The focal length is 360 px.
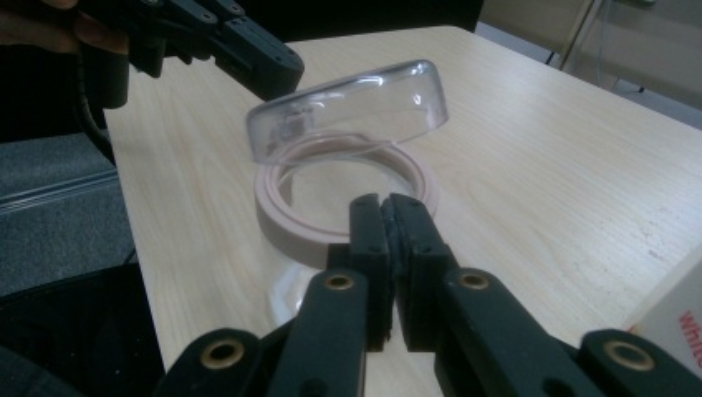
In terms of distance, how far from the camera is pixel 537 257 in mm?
253

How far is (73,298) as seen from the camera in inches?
13.52

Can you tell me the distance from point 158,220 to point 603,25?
1.852m

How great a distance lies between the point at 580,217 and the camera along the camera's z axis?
29.0 centimetres

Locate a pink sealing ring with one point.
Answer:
(277, 215)

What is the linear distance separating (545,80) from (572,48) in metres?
1.370

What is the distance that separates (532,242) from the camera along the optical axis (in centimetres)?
26.4

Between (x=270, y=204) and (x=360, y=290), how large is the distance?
0.269 feet

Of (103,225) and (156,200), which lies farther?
(103,225)

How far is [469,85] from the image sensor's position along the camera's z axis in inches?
18.50

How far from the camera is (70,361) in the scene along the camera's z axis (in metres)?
0.284

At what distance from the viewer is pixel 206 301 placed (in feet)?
0.686

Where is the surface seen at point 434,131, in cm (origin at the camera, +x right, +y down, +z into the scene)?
(8.8, -7.0, 37.6)

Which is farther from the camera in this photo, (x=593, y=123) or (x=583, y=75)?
(x=583, y=75)

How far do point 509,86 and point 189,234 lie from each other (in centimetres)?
42.9

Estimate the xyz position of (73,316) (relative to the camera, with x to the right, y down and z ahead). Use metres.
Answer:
(-0.249, 0.107, 0.321)

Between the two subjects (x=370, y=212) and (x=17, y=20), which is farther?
(x=17, y=20)

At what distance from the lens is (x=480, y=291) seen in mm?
67
